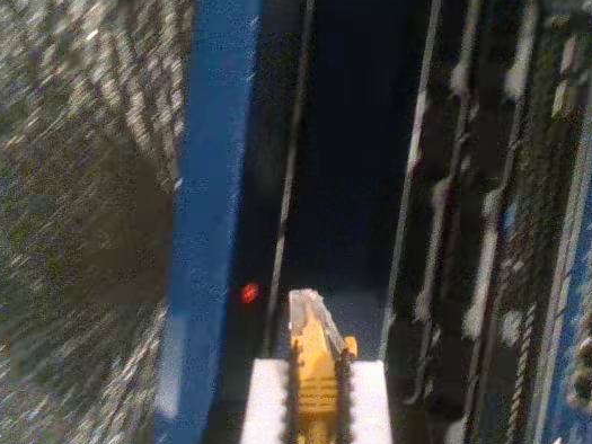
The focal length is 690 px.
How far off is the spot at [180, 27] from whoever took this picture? 34.4 cm
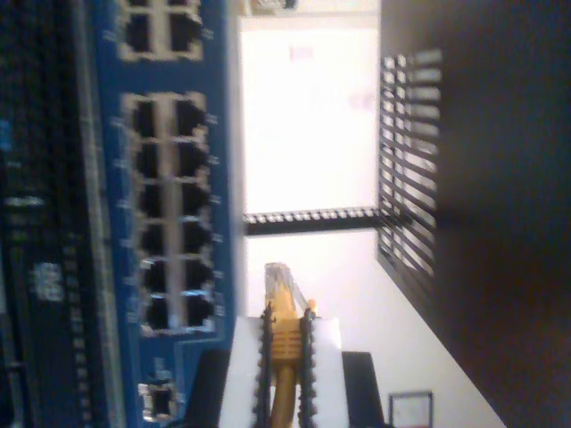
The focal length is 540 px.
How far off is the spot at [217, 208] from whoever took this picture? 19.5 cm
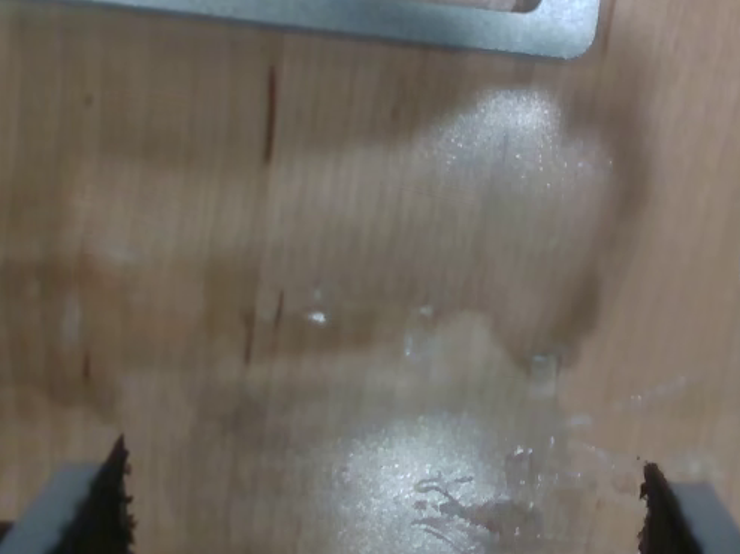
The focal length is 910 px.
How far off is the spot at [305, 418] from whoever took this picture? 16.7 cm
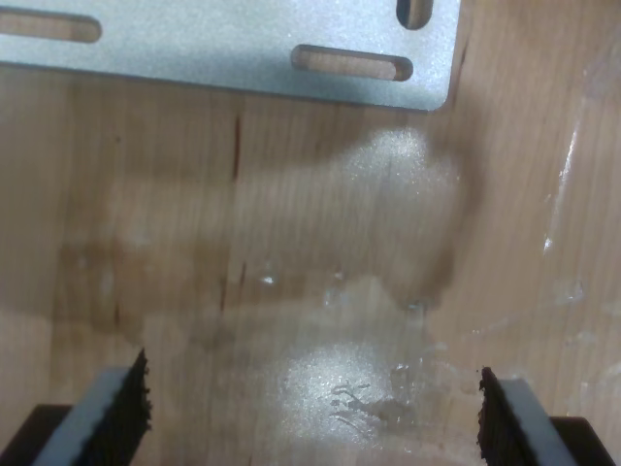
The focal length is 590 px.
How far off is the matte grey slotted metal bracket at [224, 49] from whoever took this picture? 14.6 cm
